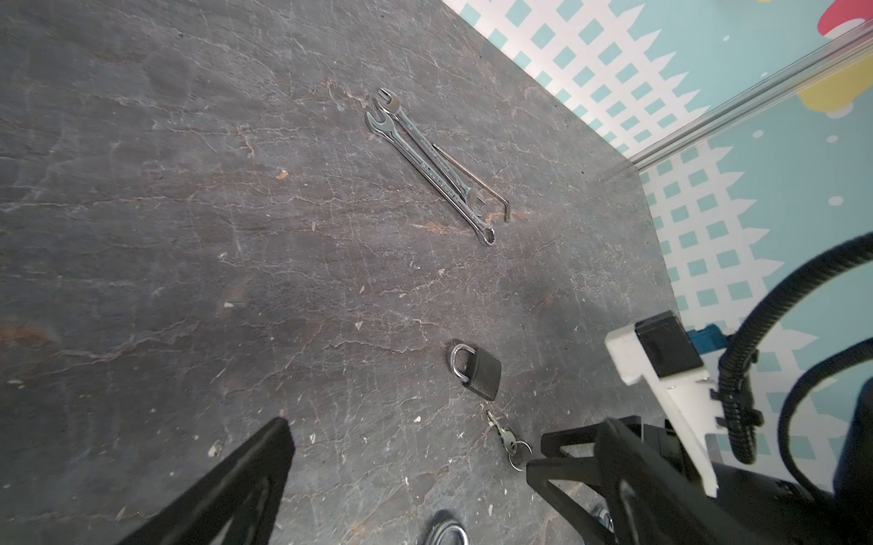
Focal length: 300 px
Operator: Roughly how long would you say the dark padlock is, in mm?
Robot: 49 mm.
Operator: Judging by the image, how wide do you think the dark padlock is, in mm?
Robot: 33 mm.
